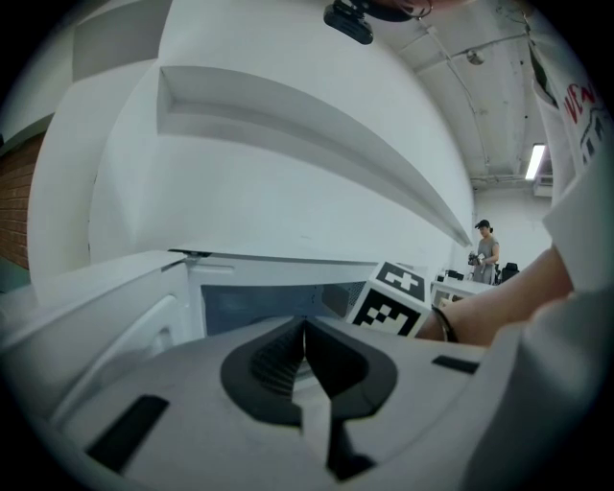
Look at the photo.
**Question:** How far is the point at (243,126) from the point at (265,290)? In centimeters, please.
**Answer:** ~55.1 centimeters

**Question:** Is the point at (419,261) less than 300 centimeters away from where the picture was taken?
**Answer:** Yes

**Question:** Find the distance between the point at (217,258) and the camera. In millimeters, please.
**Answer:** I'd estimate 123 millimeters.

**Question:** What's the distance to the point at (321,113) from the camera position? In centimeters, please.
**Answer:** Maybe 39.7 centimeters.

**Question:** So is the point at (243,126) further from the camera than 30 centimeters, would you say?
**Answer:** Yes

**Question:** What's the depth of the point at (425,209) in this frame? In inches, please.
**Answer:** Estimated at 39.5 inches.

